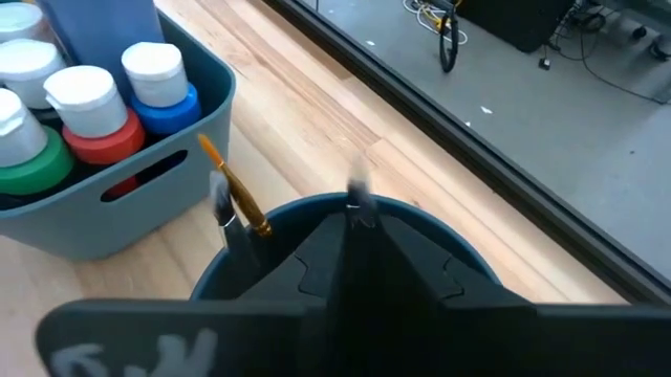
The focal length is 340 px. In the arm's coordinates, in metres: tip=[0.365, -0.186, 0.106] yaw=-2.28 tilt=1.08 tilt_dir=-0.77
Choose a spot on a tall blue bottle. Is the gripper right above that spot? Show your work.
Tall blue bottle: at (99, 26)
Where the gripper would land: (365, 247)
Gap right in the picture ~ -0.123 m
Gap up in the picture ~ 0.104 m
Picture right, in the arm's axes = (cos(yaw), sin(yaw)) = (cos(-2.28), sin(-2.28)) = (-0.651, -0.759)
Picture up, in the arm's axes = (-sin(yaw), cos(yaw)) = (0.759, -0.651)
Move = gap right * picture right + gap up * picture up = -0.123 * (-0.651, -0.759) + 0.104 * (0.759, -0.651) = (0.159, 0.026) m
Goal = tip + move = (0.365, -0.186) + (0.159, 0.026) = (0.524, -0.160) m
Distance to move = sqrt(0.159**2 + 0.026**2) = 0.161 m
Lined up (within 0.02 m)? 0.161 >= 0.02, so no
